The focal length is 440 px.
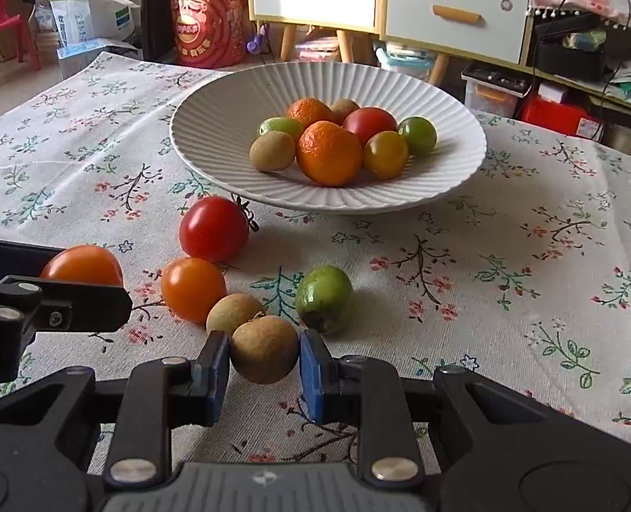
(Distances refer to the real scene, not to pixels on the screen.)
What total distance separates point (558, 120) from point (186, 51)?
3.765ft

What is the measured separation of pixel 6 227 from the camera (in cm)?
25.0

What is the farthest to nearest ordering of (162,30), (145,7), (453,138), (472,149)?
(162,30)
(145,7)
(453,138)
(472,149)

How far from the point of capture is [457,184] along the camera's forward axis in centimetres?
22.2

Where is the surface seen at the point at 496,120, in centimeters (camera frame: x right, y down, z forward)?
(16.8, -12.0, 36.8)

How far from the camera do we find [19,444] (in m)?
0.051

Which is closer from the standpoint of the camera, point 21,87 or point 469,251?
point 469,251

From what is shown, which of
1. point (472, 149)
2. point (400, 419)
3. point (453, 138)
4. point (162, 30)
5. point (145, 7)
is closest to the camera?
point (400, 419)

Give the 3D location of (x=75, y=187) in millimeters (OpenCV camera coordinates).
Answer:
(-169, -48, 279)

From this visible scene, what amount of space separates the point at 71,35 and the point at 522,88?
150.1 cm

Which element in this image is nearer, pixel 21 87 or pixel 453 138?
pixel 453 138

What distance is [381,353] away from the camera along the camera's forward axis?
0.191m

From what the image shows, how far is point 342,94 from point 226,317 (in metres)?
0.231

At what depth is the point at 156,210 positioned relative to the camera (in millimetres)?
269

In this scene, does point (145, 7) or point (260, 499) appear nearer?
point (260, 499)

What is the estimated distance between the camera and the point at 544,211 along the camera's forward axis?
0.275 meters

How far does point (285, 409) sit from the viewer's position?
0.566 ft

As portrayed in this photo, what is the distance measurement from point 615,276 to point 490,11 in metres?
0.921

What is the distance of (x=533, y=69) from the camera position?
0.936 m

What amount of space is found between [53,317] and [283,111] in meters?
0.256

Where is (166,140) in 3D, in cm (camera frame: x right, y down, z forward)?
(-11.2, -8.8, 31.6)

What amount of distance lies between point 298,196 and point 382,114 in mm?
93

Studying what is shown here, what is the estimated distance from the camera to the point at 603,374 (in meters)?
0.178
